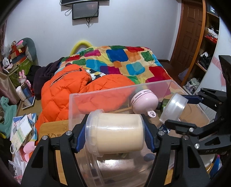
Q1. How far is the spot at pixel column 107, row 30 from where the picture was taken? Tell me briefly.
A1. It's about 48.5 inches away.

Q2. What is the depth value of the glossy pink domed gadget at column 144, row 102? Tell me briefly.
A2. I'd say 6.7 inches.

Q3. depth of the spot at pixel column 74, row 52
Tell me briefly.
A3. 51.2 inches or so.

